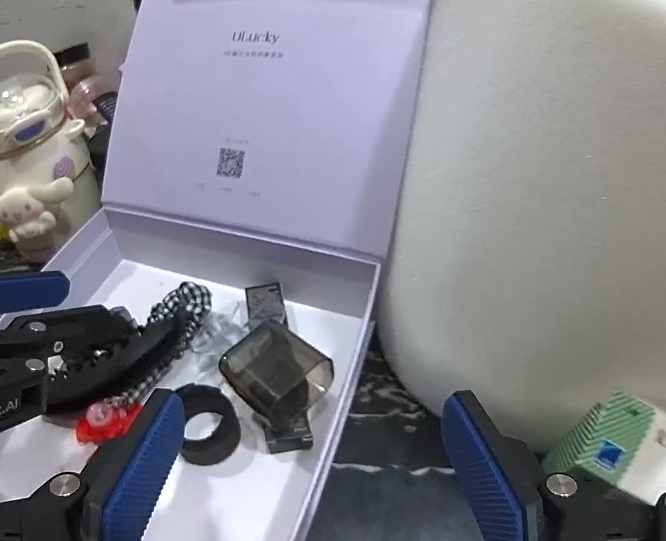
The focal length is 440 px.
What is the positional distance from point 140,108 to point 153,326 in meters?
0.166

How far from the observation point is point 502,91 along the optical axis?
0.539ft

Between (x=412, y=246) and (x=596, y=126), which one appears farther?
(x=412, y=246)

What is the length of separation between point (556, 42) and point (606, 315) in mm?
109

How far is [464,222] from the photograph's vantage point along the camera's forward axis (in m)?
0.205

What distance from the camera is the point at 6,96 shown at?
0.824ft

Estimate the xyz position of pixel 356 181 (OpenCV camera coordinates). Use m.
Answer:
(0.015, -0.055, 0.265)

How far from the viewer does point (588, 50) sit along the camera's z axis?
0.117 meters

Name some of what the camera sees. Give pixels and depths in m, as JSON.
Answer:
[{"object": "smoky translucent plastic case", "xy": [277, 361], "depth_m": 0.218}]

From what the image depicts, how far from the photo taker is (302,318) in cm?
30.6

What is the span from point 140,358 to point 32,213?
6.20 inches

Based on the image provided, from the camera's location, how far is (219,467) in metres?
0.225

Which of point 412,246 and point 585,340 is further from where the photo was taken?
point 412,246

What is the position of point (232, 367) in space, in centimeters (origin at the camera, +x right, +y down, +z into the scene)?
(-5.1, 5.0, 21.7)

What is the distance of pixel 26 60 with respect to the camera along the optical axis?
17.30 inches

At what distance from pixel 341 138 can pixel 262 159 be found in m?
0.053

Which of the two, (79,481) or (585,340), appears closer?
(79,481)

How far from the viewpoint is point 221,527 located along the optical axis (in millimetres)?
200
